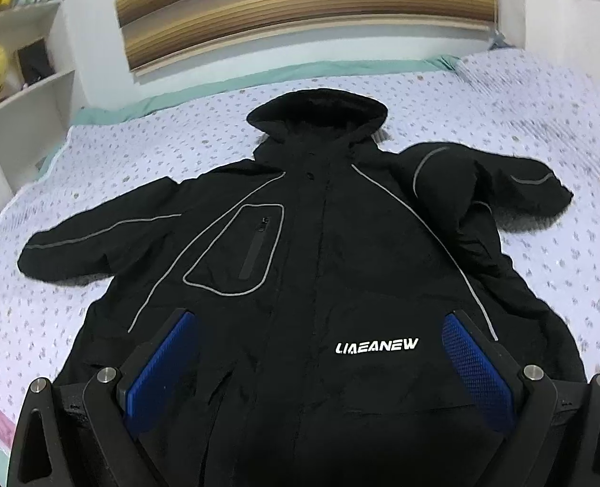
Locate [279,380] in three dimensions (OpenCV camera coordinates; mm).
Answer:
(-19, 120, 238)

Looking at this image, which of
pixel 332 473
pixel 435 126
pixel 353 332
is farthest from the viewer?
pixel 435 126

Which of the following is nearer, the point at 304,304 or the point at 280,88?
the point at 304,304

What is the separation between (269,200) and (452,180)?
10.77 inches

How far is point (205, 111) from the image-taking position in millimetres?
825

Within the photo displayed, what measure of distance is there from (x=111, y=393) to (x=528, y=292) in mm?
336

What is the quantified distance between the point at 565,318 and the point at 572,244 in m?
0.14

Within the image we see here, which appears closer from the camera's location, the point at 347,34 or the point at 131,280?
the point at 131,280

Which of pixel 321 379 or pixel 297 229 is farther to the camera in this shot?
pixel 297 229

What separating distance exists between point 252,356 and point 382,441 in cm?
14.0

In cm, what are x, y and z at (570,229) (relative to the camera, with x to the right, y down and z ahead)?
(39.9, -1.5, 29.8)

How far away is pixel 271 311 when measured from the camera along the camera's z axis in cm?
30.0

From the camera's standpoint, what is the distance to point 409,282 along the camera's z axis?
0.30m

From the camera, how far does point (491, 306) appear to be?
0.25 m

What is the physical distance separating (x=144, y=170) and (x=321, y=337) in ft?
2.02

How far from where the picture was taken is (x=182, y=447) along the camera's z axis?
18.9 cm

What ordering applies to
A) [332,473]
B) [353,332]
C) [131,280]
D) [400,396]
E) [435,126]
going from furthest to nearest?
[435,126] > [131,280] > [353,332] > [400,396] > [332,473]

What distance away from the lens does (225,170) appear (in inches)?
20.45

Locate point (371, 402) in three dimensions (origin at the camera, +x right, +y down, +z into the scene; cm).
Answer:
(5.5, 12.8, 20.5)

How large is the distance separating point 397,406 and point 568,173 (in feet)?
1.81

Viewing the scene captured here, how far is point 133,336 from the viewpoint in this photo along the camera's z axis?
0.28 metres

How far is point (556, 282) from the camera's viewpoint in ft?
0.83

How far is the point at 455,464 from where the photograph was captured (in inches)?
5.65
